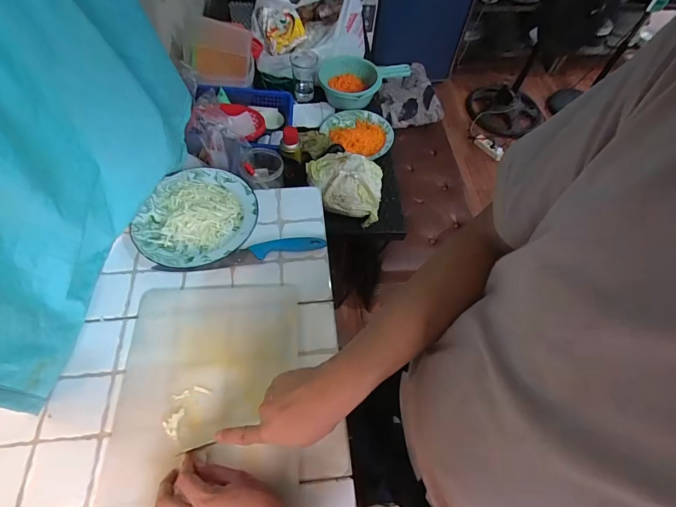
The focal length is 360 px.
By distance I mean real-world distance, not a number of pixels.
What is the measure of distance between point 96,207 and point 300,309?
34.9 centimetres

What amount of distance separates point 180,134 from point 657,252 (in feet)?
2.448

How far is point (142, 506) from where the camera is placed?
439mm

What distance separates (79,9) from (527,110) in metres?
2.294

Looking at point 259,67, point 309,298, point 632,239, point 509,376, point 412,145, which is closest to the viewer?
point 632,239

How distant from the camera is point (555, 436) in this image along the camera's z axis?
0.706 feet

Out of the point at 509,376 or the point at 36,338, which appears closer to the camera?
the point at 509,376

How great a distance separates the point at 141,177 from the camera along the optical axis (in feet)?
2.053

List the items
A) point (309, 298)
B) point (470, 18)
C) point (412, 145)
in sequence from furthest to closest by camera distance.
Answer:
point (470, 18), point (412, 145), point (309, 298)

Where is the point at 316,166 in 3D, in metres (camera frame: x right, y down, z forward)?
(-0.050, -0.206, 0.845)

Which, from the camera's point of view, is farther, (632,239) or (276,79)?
(276,79)

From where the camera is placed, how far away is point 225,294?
1.914ft

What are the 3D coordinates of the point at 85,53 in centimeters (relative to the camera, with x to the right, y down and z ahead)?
(-33.6, -26.7, 47.4)

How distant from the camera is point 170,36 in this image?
39.78 inches

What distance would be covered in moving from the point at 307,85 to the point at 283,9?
0.807ft

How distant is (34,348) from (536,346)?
21.46 inches

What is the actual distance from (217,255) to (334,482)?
37.8 cm

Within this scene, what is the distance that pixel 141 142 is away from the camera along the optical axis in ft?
1.980

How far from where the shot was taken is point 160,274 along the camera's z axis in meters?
0.600

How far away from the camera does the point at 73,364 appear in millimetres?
525

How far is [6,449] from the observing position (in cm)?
46.8

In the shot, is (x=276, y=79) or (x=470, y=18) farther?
(x=470, y=18)

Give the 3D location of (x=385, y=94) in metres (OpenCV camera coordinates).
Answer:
(0.191, -0.633, 1.420)
